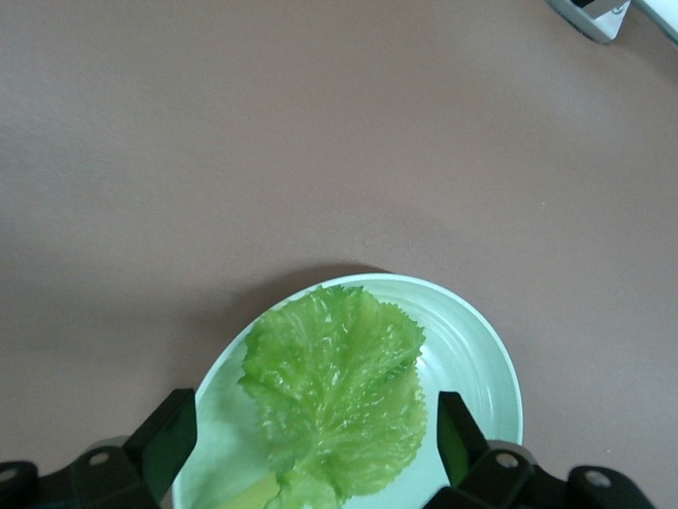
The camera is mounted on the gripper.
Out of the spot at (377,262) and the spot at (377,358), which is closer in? spot at (377,358)
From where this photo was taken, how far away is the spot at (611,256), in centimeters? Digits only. 29.9
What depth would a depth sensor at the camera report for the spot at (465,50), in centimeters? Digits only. 25.2
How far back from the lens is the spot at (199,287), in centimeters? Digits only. 21.4
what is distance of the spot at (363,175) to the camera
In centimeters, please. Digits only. 23.7
